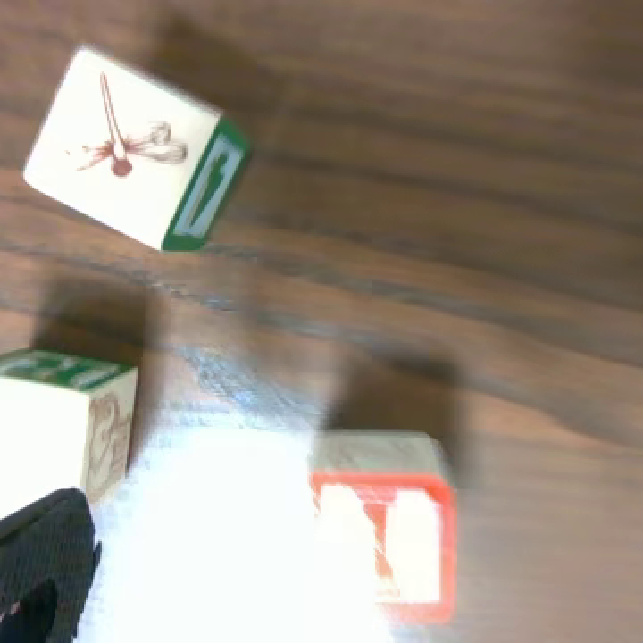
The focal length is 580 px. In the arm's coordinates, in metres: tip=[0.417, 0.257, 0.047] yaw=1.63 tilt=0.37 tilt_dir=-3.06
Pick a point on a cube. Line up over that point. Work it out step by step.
Cube: pixel (381, 475)
Where the gripper would land: (366, 479)
Error right in the picture: about 0.003 m
Error up in the picture: about 0.001 m
Picture right, in the arm's axes = (cos(yaw), sin(yaw)) = (cos(1.63), sin(1.63)) = (-0.059, 0.998)
Picture up, in the arm's axes = (-sin(yaw), cos(yaw)) = (-0.998, -0.059)
Move = error right * picture right + error up * picture up = 0.003 * (-0.059, 0.998) + 0.001 * (-0.998, -0.059) = (-0.001, 0.003) m
Goal = tip + move = (0.417, 0.257) + (-0.001, 0.003) = (0.416, 0.260) m
Length of the move = sqrt((-0.001)^2 + 0.003^2) = 0.003 m
Lined up before the move (within 0.02 m)? 0.003 < 0.02, so yes
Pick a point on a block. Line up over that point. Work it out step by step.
Block: pixel (140, 154)
Where the gripper would land: (366, 479)
Error right in the picture: about -0.046 m
Error up in the picture: about 0.066 m
Picture right, in the arm's axes = (cos(yaw), sin(yaw)) = (cos(1.63), sin(1.63)) = (-0.059, 0.998)
Picture up, in the arm's axes = (-sin(yaw), cos(yaw)) = (-0.998, -0.059)
Move = error right * picture right + error up * picture up = -0.046 * (-0.059, 0.998) + 0.066 * (-0.998, -0.059) = (-0.063, -0.050) m
Goal = tip + move = (0.417, 0.257) + (-0.063, -0.050) = (0.354, 0.207) m
Length of the move = sqrt((-0.063)^2 + (-0.050)^2) = 0.080 m
Lined up before the move (within 0.02 m)? 0.080 >= 0.02, so no
